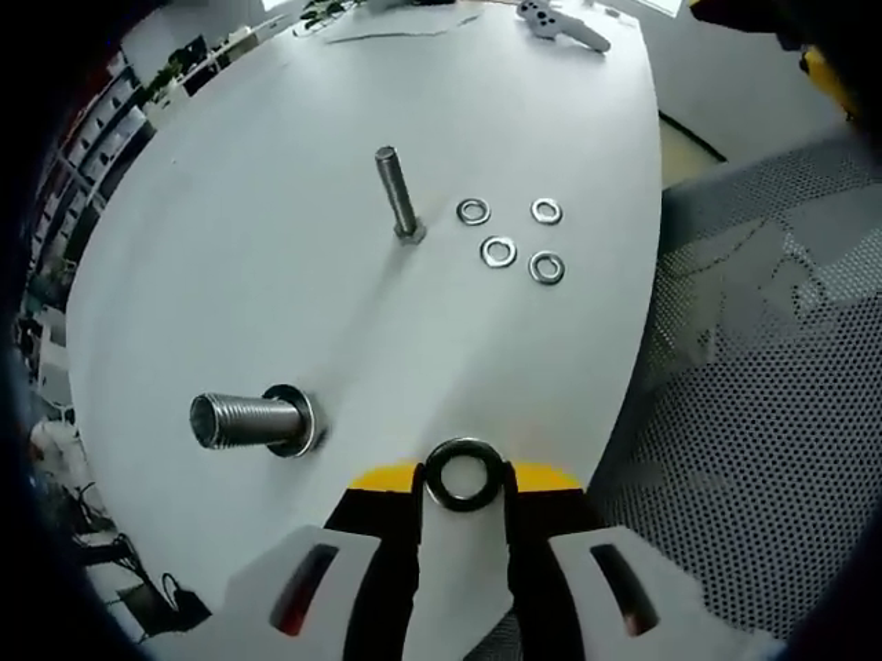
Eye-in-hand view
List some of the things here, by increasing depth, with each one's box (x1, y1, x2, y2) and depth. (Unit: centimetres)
1. metal bolt: [190, 386, 325, 456], 10.6 cm
2. metal bolt: [375, 146, 426, 244], 14.0 cm

